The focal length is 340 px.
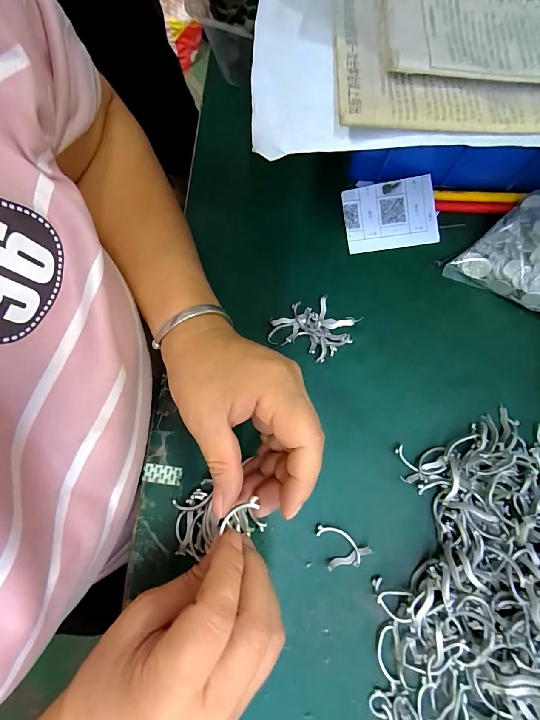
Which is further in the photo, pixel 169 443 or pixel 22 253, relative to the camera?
pixel 169 443

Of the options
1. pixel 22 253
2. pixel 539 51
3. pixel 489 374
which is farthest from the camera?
pixel 489 374

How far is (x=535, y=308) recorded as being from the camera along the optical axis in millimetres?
256

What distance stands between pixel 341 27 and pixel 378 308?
0.182 m

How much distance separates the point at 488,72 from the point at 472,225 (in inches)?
4.43

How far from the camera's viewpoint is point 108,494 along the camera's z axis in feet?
0.643

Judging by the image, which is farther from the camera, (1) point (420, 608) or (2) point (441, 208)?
(2) point (441, 208)

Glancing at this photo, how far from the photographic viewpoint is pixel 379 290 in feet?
0.899

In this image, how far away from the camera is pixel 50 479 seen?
0.556ft

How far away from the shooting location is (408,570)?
233 millimetres

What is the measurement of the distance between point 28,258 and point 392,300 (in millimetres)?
240

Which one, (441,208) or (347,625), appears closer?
(347,625)

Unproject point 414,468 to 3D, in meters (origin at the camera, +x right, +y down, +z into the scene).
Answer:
(0.105, 0.079, 0.244)

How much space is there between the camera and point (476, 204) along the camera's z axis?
0.923 feet

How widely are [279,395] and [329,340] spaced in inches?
4.30

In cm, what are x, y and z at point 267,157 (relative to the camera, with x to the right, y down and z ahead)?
(-0.2, -13.4, 22.2)

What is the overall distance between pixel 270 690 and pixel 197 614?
13.4 cm

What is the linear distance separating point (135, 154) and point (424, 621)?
370 mm

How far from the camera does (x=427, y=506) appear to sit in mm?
240

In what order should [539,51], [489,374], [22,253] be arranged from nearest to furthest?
[22,253]
[539,51]
[489,374]

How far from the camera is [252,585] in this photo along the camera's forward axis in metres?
0.165

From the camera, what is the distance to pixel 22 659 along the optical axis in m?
0.160

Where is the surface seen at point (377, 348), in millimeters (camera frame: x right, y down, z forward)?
(86, -9, 268)
